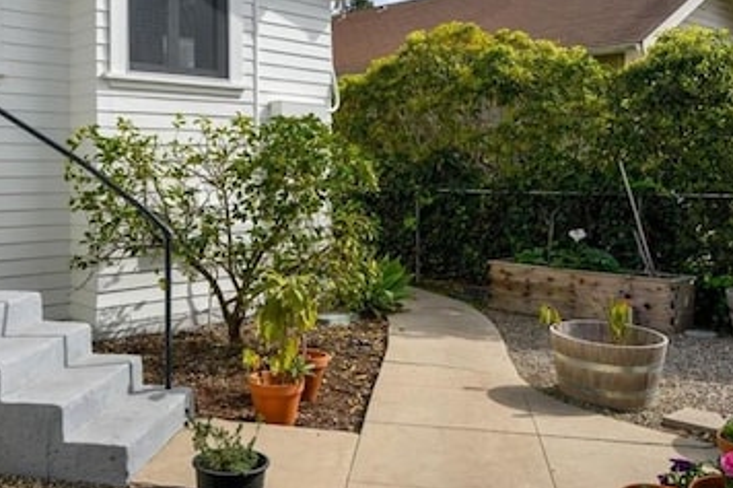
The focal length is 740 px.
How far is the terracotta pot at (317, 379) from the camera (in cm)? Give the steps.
Opposite edges: (317, 347), (312, 403)
Real size: about 36.7 cm
Size in the image = sqrt((317 - 312)^2 + (403 - 347)^2) = 56 px
Depth = focal length * real size / size in the image = 740 * 36.7 / 56 = 485.0 cm
